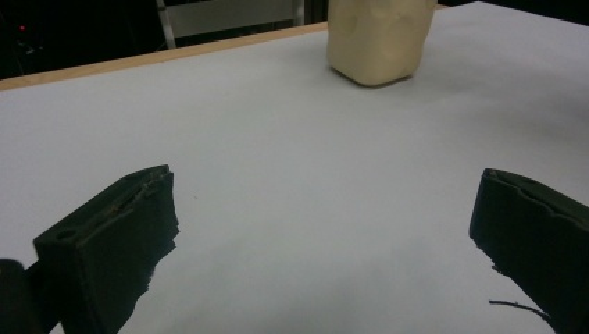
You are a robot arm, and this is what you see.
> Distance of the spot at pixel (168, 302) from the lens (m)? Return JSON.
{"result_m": 0.147}
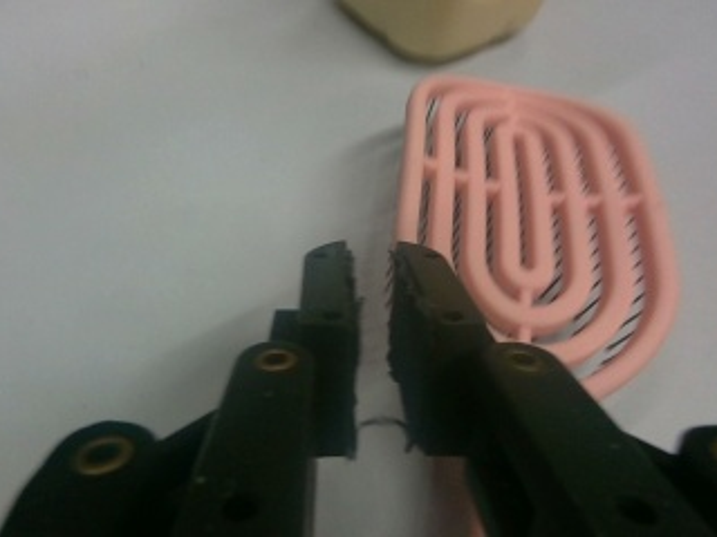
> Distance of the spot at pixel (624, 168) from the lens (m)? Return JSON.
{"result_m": 0.149}
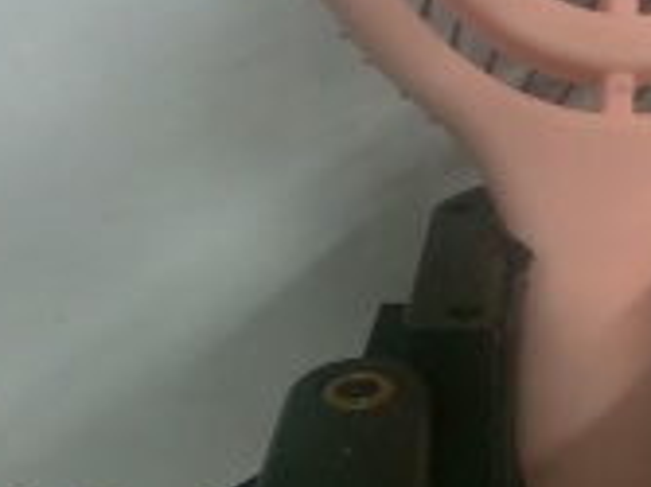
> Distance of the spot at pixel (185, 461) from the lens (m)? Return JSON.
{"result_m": 0.124}
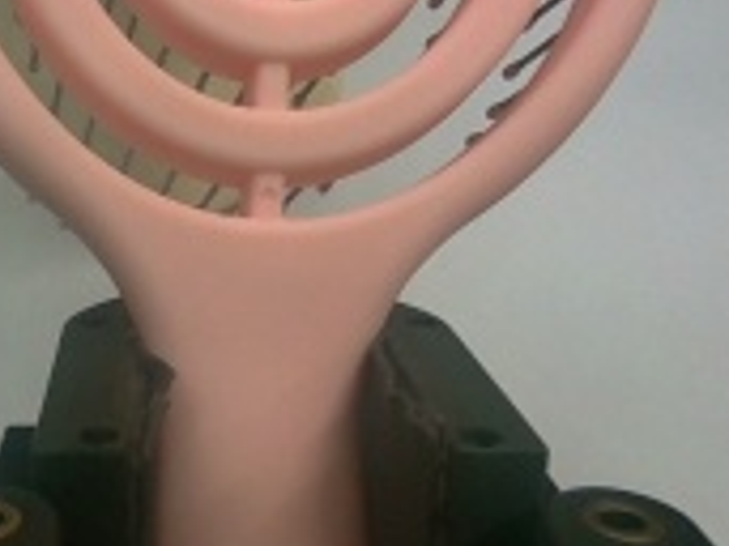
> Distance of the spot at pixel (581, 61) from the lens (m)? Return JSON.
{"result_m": 0.099}
